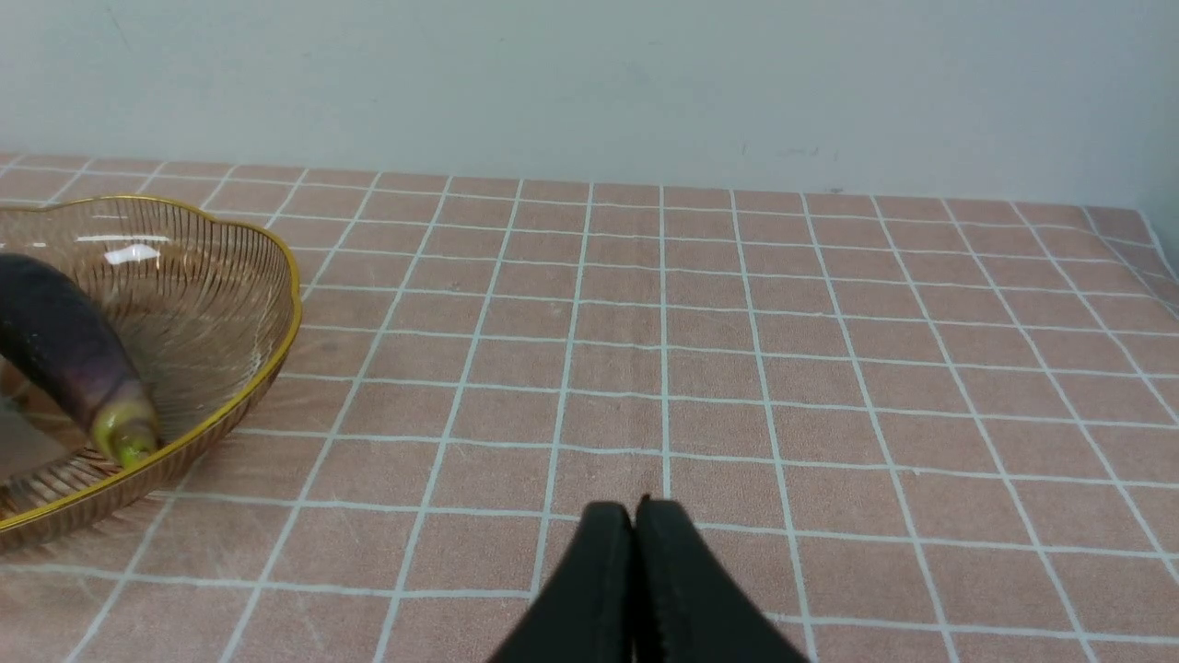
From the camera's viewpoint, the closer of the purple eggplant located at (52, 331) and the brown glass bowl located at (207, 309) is the purple eggplant.
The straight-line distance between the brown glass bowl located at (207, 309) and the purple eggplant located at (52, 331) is 0.104 m.
